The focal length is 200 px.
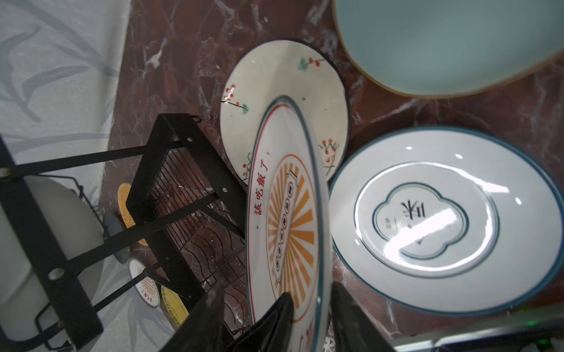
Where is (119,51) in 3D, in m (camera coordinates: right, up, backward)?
(-0.354, 0.266, -0.448)

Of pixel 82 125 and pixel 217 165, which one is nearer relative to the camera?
pixel 217 165

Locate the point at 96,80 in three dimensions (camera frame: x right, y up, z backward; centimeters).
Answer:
(-43.5, 21.8, -48.0)

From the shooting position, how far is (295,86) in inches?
10.13

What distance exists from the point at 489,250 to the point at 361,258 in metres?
0.126

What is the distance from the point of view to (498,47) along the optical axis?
16.1 centimetres

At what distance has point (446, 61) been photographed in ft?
0.588

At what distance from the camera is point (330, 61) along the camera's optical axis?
0.221 metres

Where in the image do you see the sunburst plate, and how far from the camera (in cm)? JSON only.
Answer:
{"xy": [290, 219], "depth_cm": 14.1}

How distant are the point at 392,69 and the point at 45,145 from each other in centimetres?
78.0

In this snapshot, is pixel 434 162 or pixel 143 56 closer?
pixel 434 162

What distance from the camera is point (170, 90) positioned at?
1.289 feet

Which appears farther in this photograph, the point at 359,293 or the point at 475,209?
the point at 359,293

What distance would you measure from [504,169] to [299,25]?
253 mm

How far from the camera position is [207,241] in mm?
458

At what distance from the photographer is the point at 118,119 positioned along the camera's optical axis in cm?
52.2

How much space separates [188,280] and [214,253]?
0.091 metres

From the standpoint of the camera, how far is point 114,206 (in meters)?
0.690
